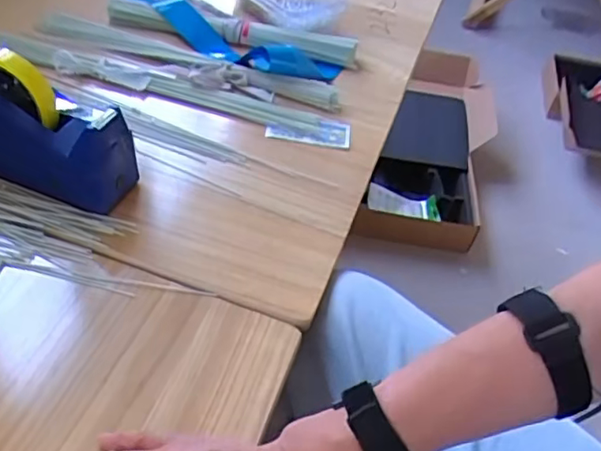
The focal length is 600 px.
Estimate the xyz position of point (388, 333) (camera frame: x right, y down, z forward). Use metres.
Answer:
(0.078, 0.096, 0.533)

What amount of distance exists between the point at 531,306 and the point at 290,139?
400 millimetres

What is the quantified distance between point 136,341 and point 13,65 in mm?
271

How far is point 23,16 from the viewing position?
0.936 m

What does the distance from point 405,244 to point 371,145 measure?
58.0 centimetres

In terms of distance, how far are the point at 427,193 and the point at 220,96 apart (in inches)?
29.75

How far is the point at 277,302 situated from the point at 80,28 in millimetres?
522

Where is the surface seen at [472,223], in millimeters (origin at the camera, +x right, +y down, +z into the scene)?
(361, -5, 1281)

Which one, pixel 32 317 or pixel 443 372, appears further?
pixel 32 317

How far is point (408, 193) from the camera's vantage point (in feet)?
4.472

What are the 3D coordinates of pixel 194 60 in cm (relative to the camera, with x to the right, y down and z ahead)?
(-14.1, -22.0, 78.5)

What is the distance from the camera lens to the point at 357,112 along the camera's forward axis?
74.7 cm

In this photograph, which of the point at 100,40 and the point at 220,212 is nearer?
the point at 220,212

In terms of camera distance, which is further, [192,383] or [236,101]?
[236,101]

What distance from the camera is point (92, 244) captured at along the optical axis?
0.551 metres

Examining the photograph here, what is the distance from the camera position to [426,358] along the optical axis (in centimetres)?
37.0

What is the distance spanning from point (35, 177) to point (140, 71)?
25.4 centimetres

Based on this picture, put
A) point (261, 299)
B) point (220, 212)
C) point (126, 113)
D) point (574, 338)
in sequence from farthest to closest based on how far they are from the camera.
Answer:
point (126, 113), point (220, 212), point (261, 299), point (574, 338)

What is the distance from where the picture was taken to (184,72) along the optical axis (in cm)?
76.2

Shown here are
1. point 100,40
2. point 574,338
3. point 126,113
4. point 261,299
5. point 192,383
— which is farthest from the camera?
point 100,40

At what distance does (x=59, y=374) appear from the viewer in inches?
18.33

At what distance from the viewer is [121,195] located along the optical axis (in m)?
0.590

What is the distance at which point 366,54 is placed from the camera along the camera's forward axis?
0.838 metres
